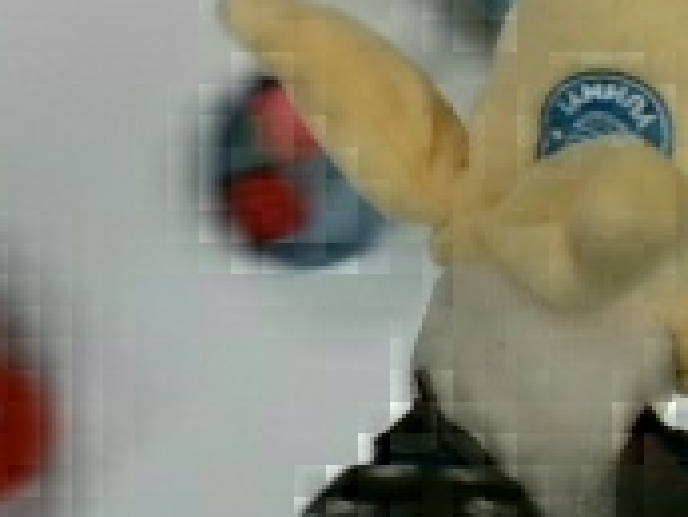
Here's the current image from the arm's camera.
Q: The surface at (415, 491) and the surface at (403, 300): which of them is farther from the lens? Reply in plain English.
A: For the surface at (415, 491) versus the surface at (403, 300), the deeper object is the surface at (403, 300).
